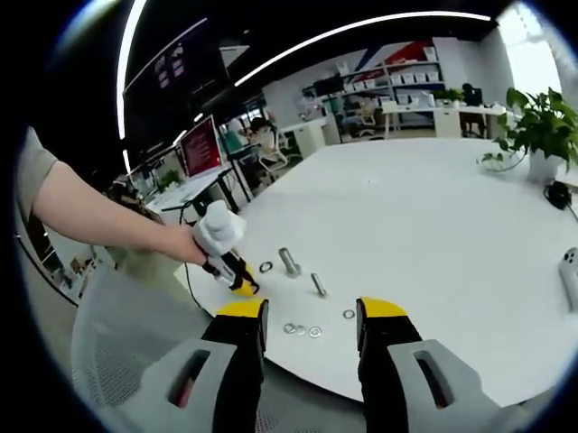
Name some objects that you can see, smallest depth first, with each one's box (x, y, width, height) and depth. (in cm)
silver metal washer: [309, 327, 13, 11], 26.3 cm
silver metal bolt: [278, 247, 23, 31], 37.6 cm
black rubber ring: [259, 262, 14, 11], 43.5 cm
white desk: [146, 164, 85, 60], 75.0 cm
red screen monitor: [181, 116, 41, 61], 76.2 cm
white desk: [382, 105, 124, 34], 191.4 cm
white office chair: [258, 131, 31, 49], 258.3 cm
white desk: [279, 117, 49, 42], 343.8 cm

